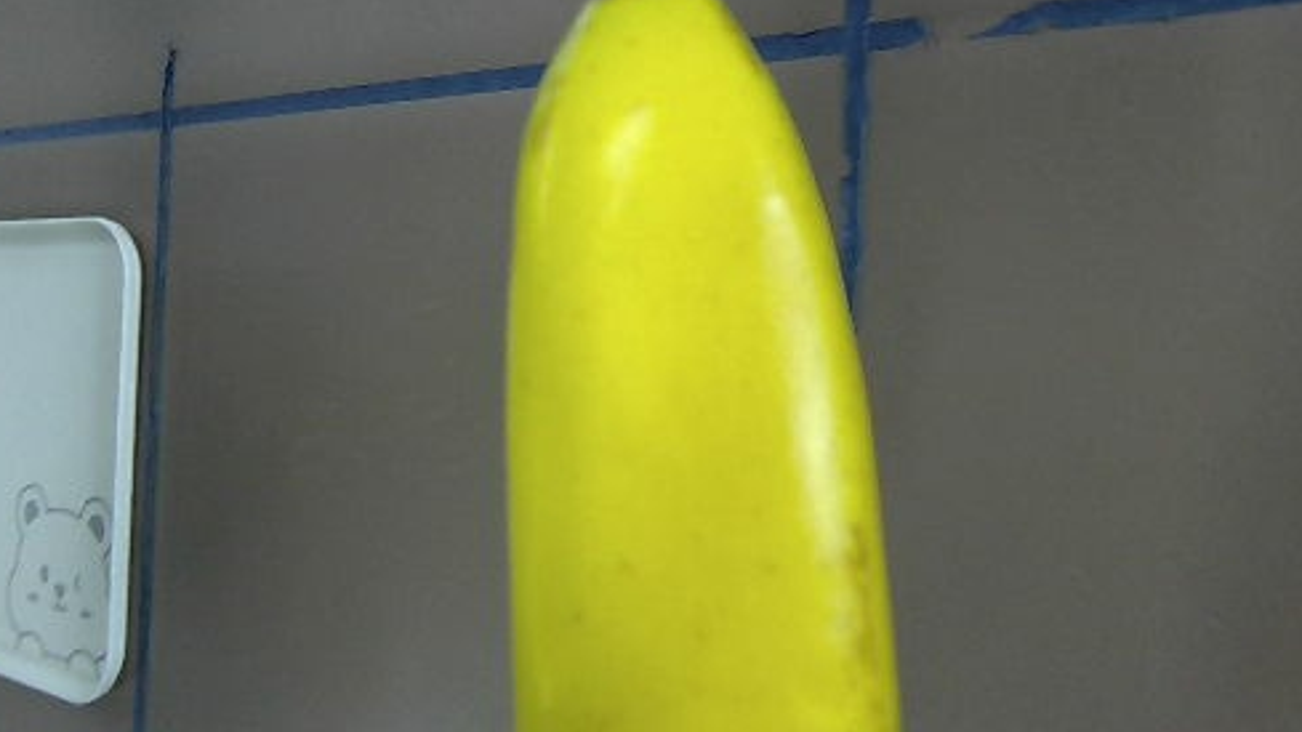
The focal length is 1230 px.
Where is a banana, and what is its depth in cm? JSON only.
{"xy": [704, 674], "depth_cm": 12.6}
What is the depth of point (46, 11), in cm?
73.9
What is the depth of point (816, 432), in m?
0.13
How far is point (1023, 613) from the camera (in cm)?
38.9
